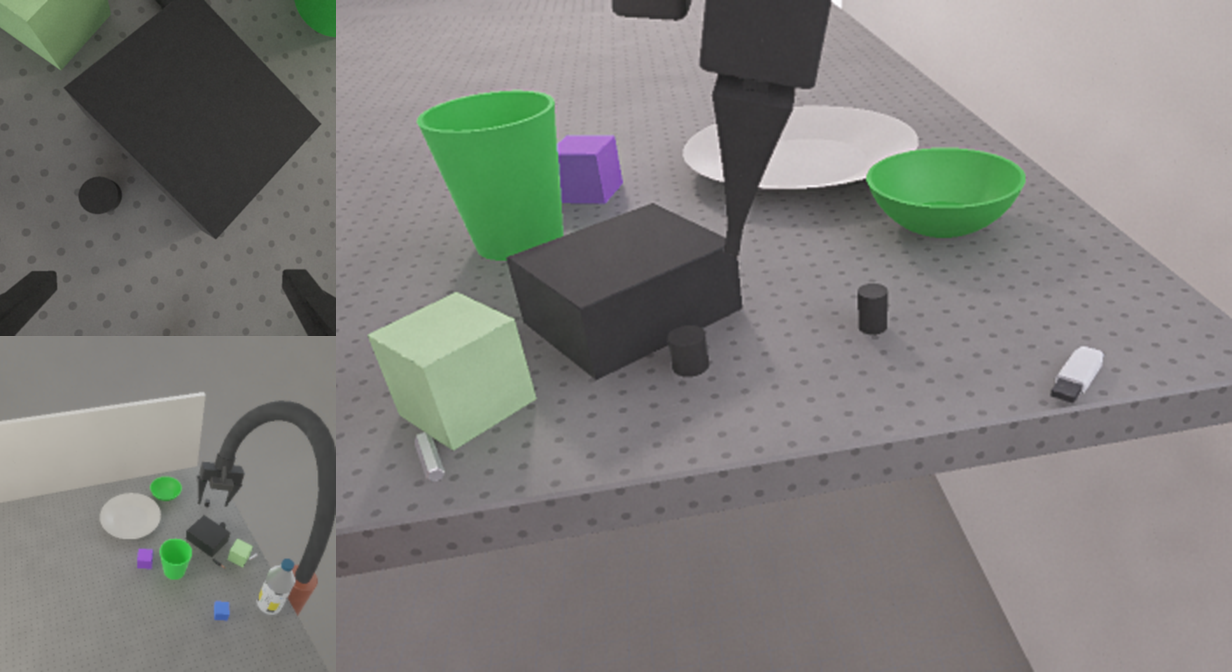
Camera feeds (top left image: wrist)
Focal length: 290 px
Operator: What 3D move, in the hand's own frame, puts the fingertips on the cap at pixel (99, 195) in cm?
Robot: left 4.6 cm, up 1.8 cm, forward 6.2 cm
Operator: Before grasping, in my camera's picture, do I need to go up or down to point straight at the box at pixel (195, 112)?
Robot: up
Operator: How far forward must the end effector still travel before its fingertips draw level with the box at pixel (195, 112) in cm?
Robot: 5.4 cm
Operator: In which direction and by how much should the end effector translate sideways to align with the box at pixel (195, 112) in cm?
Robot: right 0.8 cm
